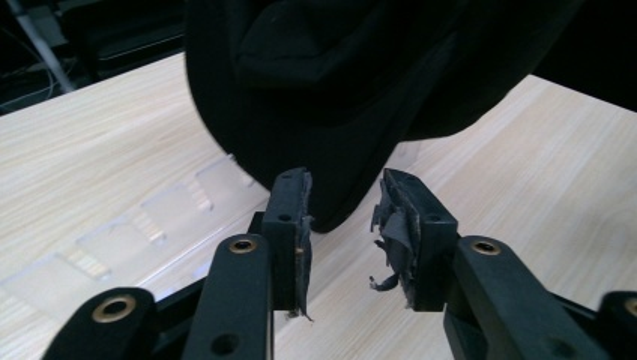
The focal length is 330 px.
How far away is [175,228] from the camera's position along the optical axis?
0.745ft

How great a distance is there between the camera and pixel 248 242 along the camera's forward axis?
7.3 centimetres

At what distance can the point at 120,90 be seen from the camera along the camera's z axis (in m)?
0.41

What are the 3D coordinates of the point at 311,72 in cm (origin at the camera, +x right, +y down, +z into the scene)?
(-0.2, -4.9, 15.0)

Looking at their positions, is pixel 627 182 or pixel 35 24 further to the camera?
pixel 35 24

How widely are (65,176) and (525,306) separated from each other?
378mm

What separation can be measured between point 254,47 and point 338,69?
0.160ft

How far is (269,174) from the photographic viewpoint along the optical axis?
0.704 feet

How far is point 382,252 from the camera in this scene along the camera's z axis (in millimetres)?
254

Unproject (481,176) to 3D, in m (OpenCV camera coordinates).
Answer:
(0.157, -0.003, 0.309)

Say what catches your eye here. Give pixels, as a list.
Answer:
- clear tray (149, 225)
- fabric (338, 83)

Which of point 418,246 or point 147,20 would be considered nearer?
point 418,246

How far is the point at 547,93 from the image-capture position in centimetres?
40.3

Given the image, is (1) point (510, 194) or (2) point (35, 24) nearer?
(1) point (510, 194)

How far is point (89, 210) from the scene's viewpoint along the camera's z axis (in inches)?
11.12

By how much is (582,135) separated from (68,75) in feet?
5.62

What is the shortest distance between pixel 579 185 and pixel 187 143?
38.6 cm

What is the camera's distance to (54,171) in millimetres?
314
